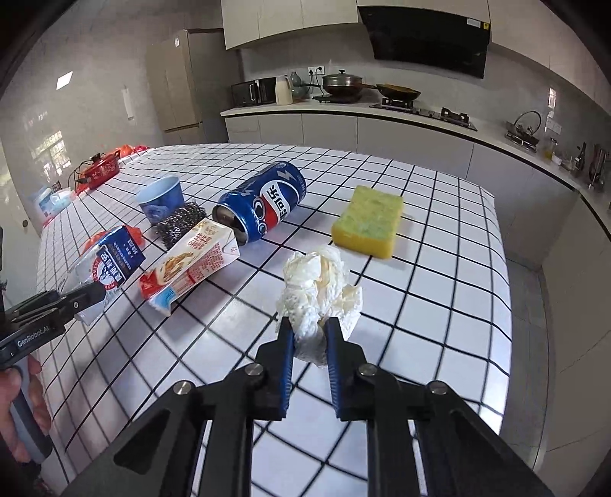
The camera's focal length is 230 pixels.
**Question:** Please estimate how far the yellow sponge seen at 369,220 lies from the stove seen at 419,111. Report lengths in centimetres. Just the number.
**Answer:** 156.3

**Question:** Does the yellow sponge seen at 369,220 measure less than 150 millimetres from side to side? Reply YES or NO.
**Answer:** YES

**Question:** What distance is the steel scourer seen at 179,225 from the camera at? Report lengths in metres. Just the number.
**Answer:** 0.241

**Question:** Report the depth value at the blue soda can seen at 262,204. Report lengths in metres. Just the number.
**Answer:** 0.228

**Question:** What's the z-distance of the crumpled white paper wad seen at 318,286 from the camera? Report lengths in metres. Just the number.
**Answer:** 0.126

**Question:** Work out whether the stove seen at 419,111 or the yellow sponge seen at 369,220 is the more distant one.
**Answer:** stove

